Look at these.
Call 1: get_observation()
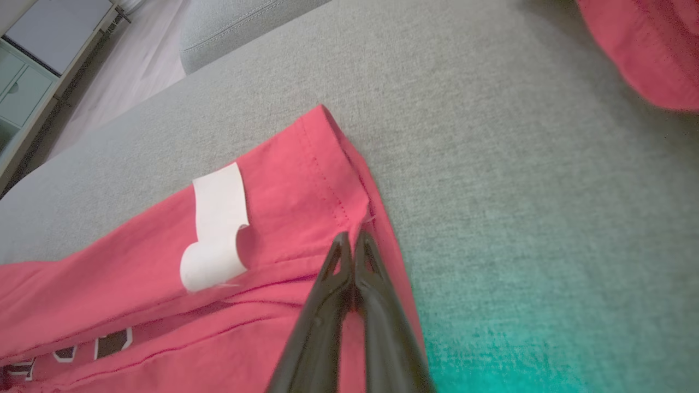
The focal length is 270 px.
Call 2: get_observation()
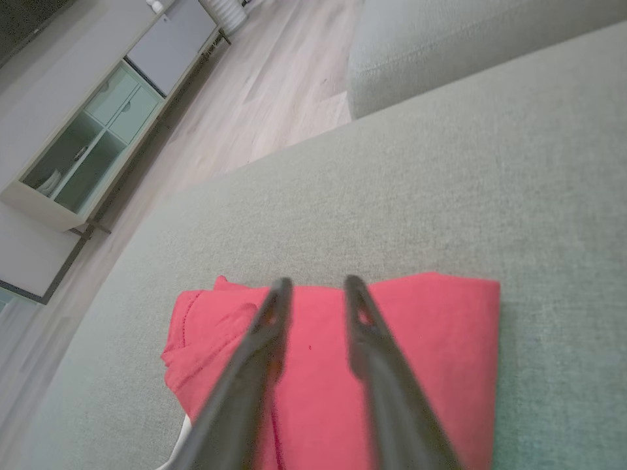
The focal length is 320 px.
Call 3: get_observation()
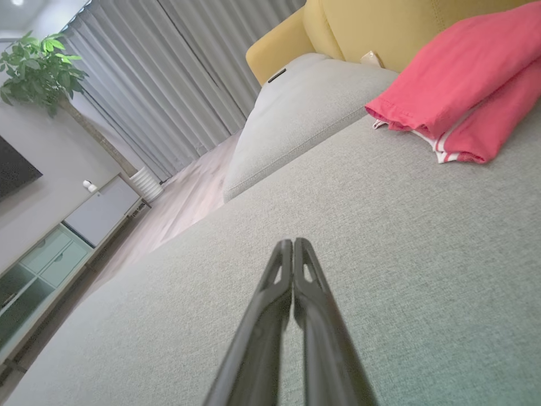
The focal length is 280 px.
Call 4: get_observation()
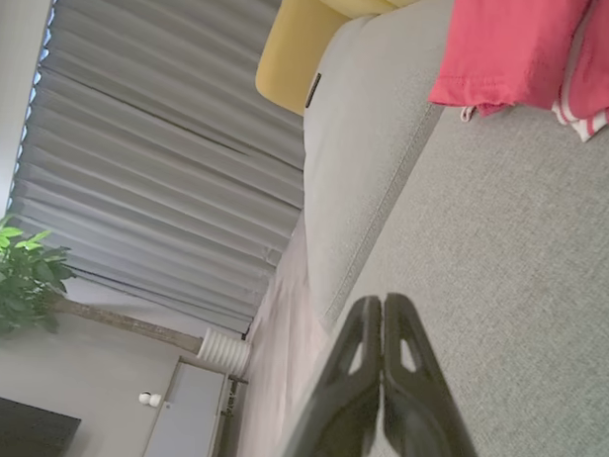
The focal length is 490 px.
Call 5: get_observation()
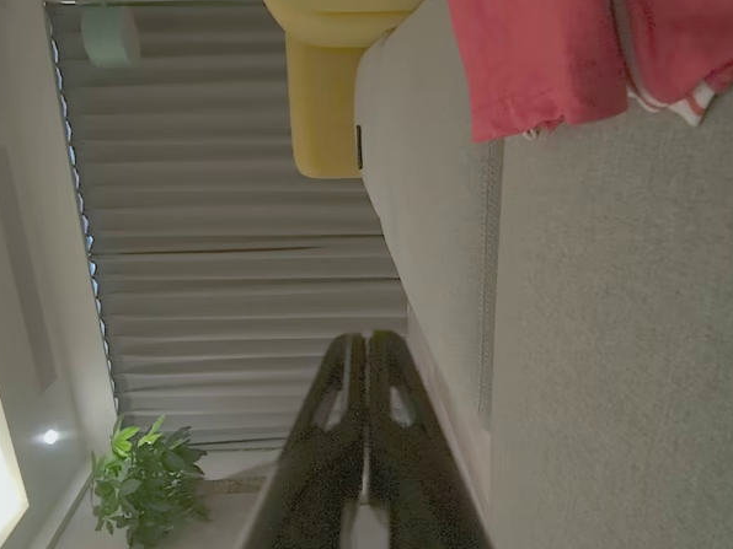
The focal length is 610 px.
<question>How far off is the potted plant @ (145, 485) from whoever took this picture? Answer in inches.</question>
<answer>It's about 133.2 inches away.</answer>
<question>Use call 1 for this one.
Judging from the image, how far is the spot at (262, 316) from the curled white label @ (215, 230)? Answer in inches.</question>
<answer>1.7 inches</answer>
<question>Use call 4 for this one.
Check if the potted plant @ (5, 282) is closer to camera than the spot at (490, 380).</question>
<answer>no</answer>
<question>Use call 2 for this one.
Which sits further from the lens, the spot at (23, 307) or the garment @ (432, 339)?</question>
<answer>That would be the spot at (23, 307).</answer>
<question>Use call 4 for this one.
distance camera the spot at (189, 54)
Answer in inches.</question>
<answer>About 147.4 inches.</answer>
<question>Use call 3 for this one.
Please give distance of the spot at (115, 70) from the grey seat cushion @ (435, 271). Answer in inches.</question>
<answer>Estimated: 172.5 inches.</answer>
